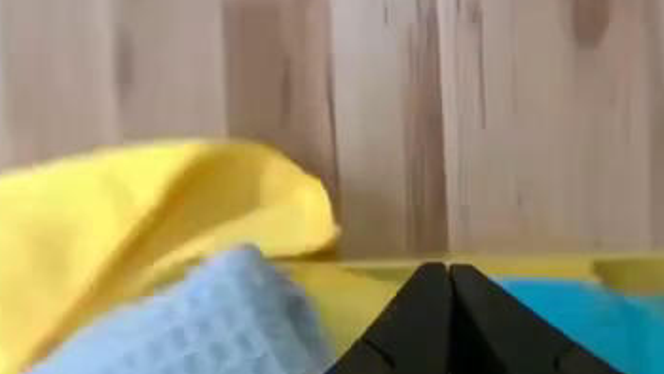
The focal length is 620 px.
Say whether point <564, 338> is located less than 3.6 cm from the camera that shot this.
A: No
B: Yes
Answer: A
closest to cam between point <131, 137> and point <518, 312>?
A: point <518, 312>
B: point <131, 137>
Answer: A
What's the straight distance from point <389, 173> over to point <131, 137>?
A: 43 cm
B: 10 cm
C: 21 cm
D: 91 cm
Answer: B
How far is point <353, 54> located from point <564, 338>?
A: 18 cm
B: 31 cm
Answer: A
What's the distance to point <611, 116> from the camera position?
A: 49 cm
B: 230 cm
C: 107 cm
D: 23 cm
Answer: D
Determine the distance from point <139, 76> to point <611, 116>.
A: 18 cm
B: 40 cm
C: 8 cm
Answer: A
